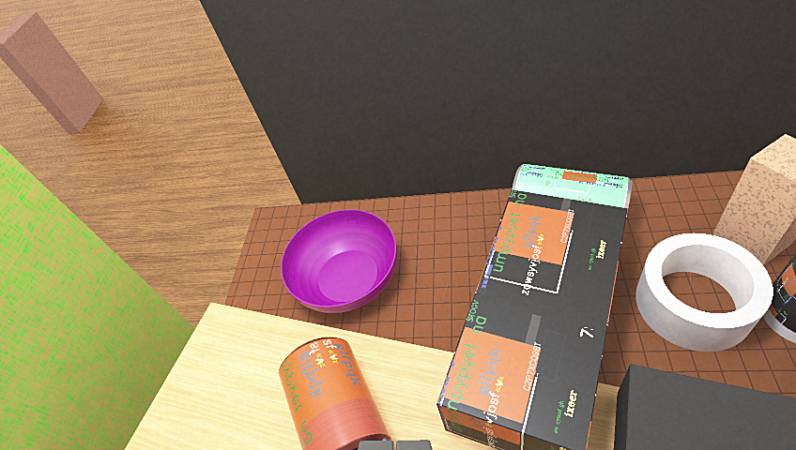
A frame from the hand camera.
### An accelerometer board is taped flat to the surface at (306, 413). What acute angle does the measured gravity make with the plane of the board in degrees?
60

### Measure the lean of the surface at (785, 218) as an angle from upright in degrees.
0

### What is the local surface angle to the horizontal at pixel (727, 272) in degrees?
90

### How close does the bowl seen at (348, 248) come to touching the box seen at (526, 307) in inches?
3.9

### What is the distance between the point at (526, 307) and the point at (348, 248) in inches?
9.7

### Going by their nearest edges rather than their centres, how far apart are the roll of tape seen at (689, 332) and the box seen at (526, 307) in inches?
1.0

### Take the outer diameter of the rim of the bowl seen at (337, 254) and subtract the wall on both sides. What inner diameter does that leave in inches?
5.1

